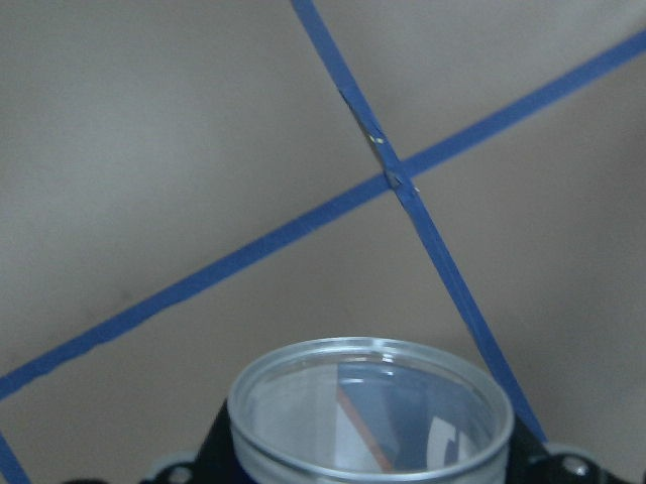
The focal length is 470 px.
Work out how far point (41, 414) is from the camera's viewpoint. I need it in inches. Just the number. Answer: 9.0
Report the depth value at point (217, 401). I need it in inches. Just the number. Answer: 9.2
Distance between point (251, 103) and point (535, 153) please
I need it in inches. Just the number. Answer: 5.8
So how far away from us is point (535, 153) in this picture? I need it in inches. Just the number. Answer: 9.5
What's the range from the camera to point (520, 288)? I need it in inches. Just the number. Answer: 9.6
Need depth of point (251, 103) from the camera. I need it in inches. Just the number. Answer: 9.1
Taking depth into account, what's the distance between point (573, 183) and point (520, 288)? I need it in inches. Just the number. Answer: 2.4
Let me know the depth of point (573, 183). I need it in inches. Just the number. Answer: 9.6
